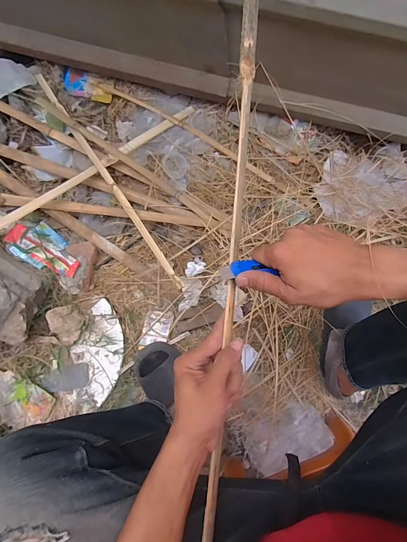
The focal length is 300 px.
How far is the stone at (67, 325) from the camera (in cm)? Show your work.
Opposite edges: (67, 305), (67, 346)
Physical span ≈ 10.4 cm
Span in the image = 346 − 305 = 41 px
Distance from the camera = focal length × physical span / span in the image = 300 × 10.4 / 41 = 76.1 cm
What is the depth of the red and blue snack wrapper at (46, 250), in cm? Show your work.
Opposite edges: (8, 231), (79, 267)
Physical span ≈ 20.8 cm
Span in the image = √((79 − 8)² + (267 − 231)²) = 80 px
Distance from the camera = focal length × physical span / span in the image = 300 × 20.8 / 80 = 78.0 cm
